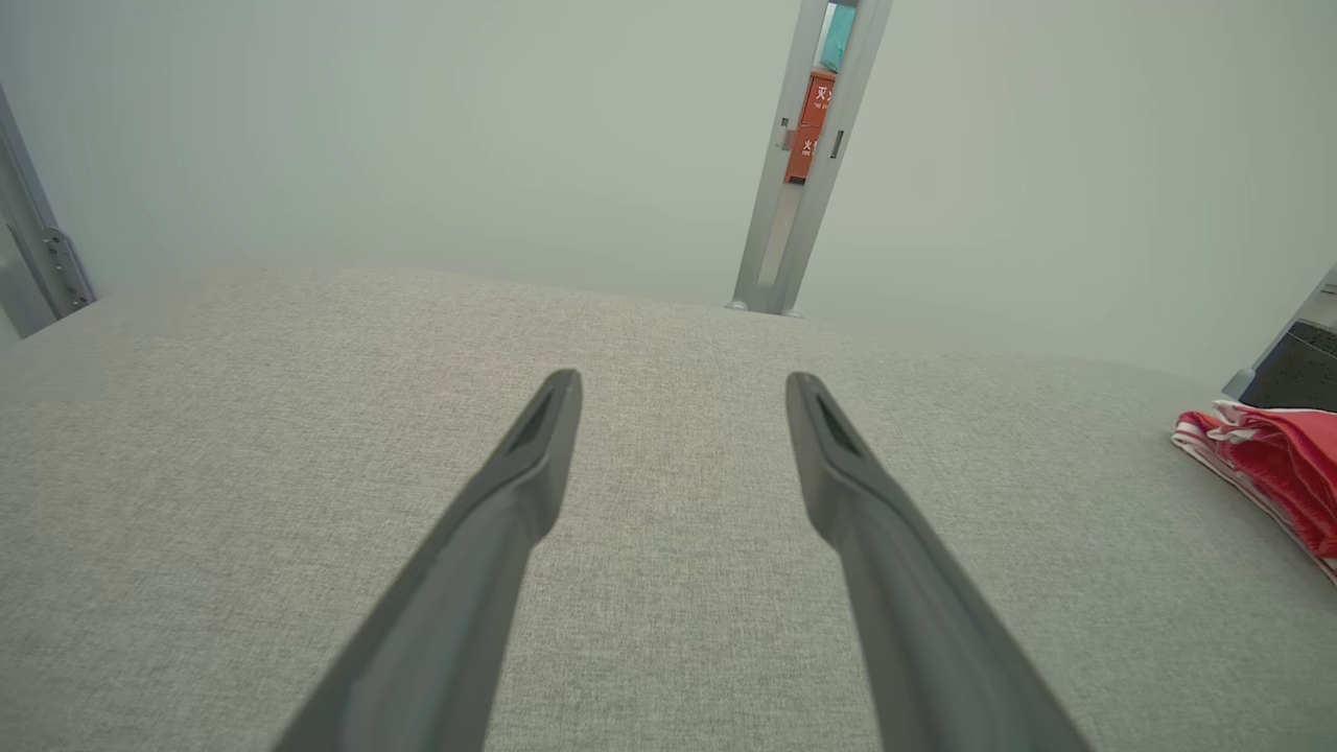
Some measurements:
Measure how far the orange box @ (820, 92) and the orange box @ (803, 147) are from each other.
6.8 cm
